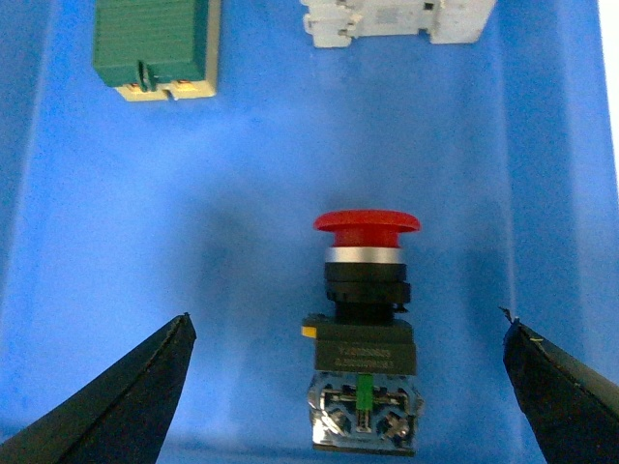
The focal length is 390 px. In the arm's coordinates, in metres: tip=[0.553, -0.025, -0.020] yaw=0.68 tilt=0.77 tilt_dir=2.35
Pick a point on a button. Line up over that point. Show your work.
Button: at (363, 348)
Where the gripper would land: (341, 321)
Offset right in the image ≈ 0.007 m
Offset up in the image ≈ -0.008 m
Image right, in the arm's axes = (cos(yaw), sin(yaw)) = (cos(0.68), sin(0.68)) = (0.778, 0.629)
Image up, in the arm's axes = (-sin(yaw), cos(yaw)) = (-0.629, 0.778)
Move = offset right × image right + offset up × image up = 0.007 × (0.778, 0.629) + (-0.008) × (-0.629, 0.778) = (0.010, -0.002) m
Goal = tip + move = (0.553, -0.025) + (0.010, -0.002) = (0.563, -0.027) m
Distance to move = √(0.010² + (-0.002)²) = 0.010 m
Lined up to begin with (within 0.02 m)? 0.010 < 0.02, so yes
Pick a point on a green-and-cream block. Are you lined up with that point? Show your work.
Green-and-cream block: at (156, 48)
Where the gripper would land: (341, 321)
Offset right in the image ≈ -0.076 m
Offset up in the image ≈ 0.109 m
Image right, in the arm's axes = (cos(yaw), sin(yaw)) = (cos(0.68), sin(0.68)) = (0.778, 0.629)
Image up, in the arm's axes = (-sin(yaw), cos(yaw)) = (-0.629, 0.778)
Move = offset right × image right + offset up × image up = -0.076 × (0.778, 0.629) + 0.109 × (-0.629, 0.778) = (-0.128, 0.037) m
Goal = tip + move = (0.553, -0.025) + (-0.128, 0.037) = (0.425, 0.012) m
Distance to move = √((-0.128)² + 0.037²) = 0.133 m
Lined up (within 0.02 m)? 0.133 ≥ 0.02, so no
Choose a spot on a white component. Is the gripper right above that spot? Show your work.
White component: at (393, 18)
Where the gripper would land: (341, 321)
Offset right in the image ≈ 0.024 m
Offset up in the image ≈ 0.133 m
Image right, in the arm's axes = (cos(yaw), sin(yaw)) = (cos(0.68), sin(0.68)) = (0.778, 0.629)
Image up, in the arm's axes = (-sin(yaw), cos(yaw)) = (-0.629, 0.778)
Move = offset right × image right + offset up × image up = 0.024 × (0.778, 0.629) + 0.133 × (-0.629, 0.778) = (-0.065, 0.119) m
Goal = tip + move = (0.553, -0.025) + (-0.065, 0.119) = (0.488, 0.094) m
Distance to move = √((-0.065)² + 0.119²) = 0.136 m
Lined up (within 0.02 m)? 0.136 ≥ 0.02, so no
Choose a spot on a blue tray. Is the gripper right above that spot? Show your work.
Blue tray: at (193, 242)
Where the gripper would land: (341, 321)
Offset right in the image ≈ -0.066 m
Offset up in the image ≈ 0.035 m
Image right, in the arm's axes = (cos(yaw), sin(yaw)) = (cos(0.68), sin(0.68)) = (0.778, 0.629)
Image up, in the arm's axes = (-sin(yaw), cos(yaw)) = (-0.629, 0.778)
Move = offset right × image right + offset up × image up = -0.066 × (0.778, 0.629) + 0.035 × (-0.629, 0.778) = (-0.073, -0.014) m
Goal = tip + move = (0.553, -0.025) + (-0.073, -0.014) = (0.480, -0.039) m
Distance to move = √((-0.073)² + (-0.014)²) = 0.074 m
Lined up (within 0.02 m)? 0.074 ≥ 0.02, so no
